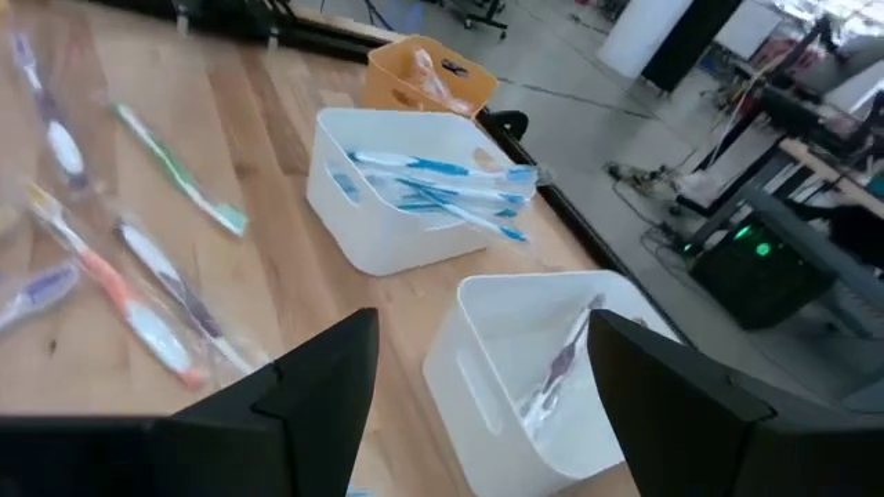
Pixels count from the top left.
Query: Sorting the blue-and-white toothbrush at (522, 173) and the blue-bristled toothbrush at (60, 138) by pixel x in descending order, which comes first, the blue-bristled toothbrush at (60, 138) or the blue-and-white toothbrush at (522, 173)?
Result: The blue-and-white toothbrush.
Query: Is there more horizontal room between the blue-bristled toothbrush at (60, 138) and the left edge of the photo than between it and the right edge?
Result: No.
